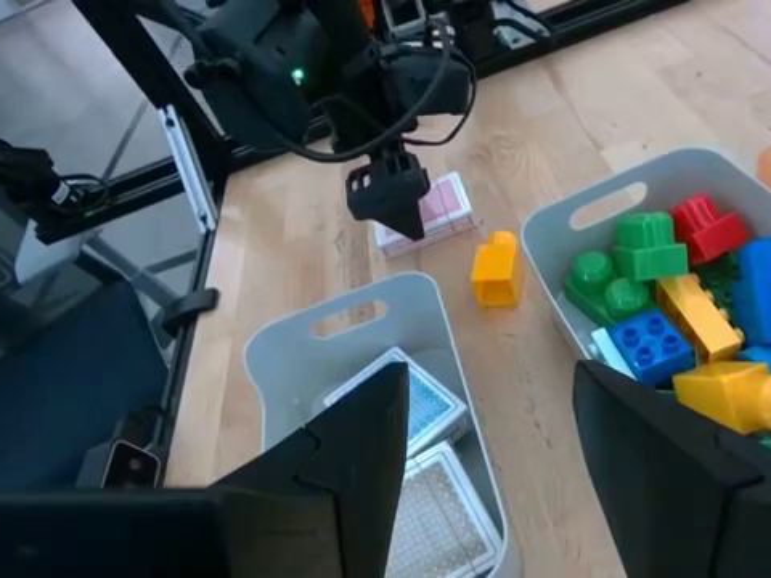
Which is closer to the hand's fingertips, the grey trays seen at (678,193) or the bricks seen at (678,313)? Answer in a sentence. Closer one's the bricks.
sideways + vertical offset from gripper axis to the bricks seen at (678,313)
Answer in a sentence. Go 13.7 cm right and 6.9 cm down.
